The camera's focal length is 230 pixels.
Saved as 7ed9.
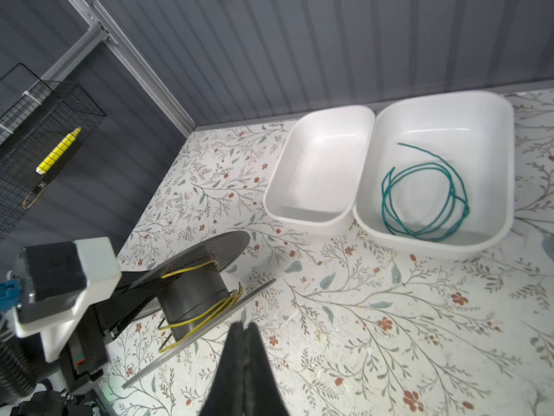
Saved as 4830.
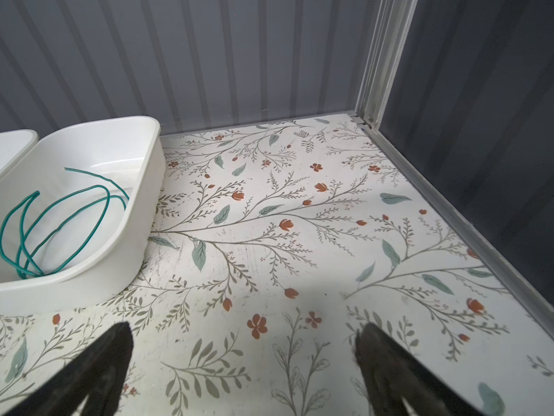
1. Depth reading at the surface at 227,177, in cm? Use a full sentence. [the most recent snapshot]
Seen from the camera, the surface at 227,177 lies at a depth of 32.0 centimeters.
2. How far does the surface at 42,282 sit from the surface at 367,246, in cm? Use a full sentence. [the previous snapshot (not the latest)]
From the surface at 367,246 to the surface at 42,282 it is 39.2 centimeters.
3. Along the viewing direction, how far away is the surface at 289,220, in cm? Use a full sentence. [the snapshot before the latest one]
Relative to the camera, the surface at 289,220 sits at a depth of 39.5 centimeters.
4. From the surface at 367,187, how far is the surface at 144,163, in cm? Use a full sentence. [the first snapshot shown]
The actual distance between the surface at 367,187 and the surface at 144,163 is close to 69.9 centimeters.
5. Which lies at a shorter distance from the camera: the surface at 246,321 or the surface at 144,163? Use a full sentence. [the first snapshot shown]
Out of the surface at 246,321 and the surface at 144,163, closest to the camera is the surface at 246,321.
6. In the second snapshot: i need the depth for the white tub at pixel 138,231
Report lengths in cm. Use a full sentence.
The scene depth at the white tub at pixel 138,231 is 20.6 centimeters.
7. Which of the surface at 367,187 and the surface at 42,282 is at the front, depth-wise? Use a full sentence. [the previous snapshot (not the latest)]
Between the surface at 42,282 and the surface at 367,187, the nearer to the camera turns out to be the surface at 42,282.
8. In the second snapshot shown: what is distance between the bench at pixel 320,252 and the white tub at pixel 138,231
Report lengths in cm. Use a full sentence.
The distance of the bench at pixel 320,252 from the white tub at pixel 138,231 is about 17.8 centimeters.
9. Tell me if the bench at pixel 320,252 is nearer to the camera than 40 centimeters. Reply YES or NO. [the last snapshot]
YES
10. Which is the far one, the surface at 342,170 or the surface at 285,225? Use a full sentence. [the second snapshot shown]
Measured from the camera, the farther of the surface at 342,170 and the surface at 285,225 is the surface at 342,170.
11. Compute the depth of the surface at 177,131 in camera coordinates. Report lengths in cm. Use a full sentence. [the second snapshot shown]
Relative to the camera, the surface at 177,131 sits at a depth of 43.8 centimeters.
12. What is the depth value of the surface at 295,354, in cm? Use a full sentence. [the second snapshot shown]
Measured from the camera, the surface at 295,354 is 18.0 centimeters away.
